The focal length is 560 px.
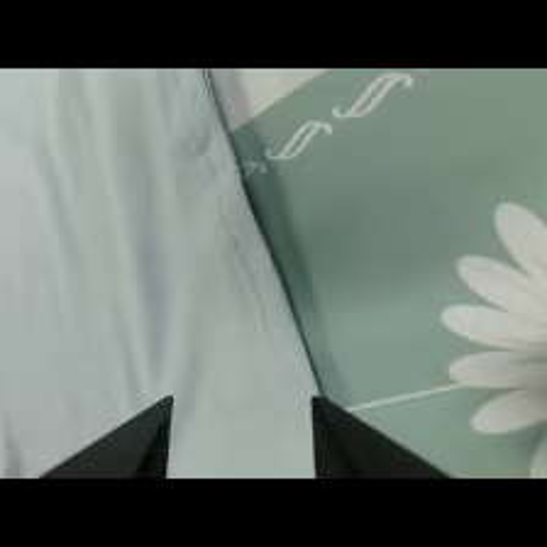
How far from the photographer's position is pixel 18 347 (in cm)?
40.4

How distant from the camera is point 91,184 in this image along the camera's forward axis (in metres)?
0.320

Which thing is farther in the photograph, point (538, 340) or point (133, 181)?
point (133, 181)

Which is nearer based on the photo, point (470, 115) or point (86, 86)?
point (470, 115)

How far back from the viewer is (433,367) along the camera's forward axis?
227 mm

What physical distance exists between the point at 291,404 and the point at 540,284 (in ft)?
0.406

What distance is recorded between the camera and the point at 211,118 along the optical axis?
10.27 inches

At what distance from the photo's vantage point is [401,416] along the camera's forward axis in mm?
240

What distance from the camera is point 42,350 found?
1.270 feet

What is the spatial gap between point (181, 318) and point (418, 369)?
129 mm

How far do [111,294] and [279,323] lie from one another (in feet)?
0.385

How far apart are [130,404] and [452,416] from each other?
0.637 feet

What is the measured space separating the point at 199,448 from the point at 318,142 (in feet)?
0.592

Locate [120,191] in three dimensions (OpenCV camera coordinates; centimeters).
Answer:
(-6.4, -6.2, 30.8)

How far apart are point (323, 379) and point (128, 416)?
145 millimetres

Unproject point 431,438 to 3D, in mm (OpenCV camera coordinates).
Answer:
(81, 56, 234)

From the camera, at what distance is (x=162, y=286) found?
30.7cm

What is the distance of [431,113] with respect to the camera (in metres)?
0.205

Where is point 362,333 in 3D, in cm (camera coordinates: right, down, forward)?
(5.4, 1.3, 24.2)

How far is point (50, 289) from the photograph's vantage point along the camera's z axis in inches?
14.40

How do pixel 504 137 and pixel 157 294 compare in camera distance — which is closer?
pixel 504 137
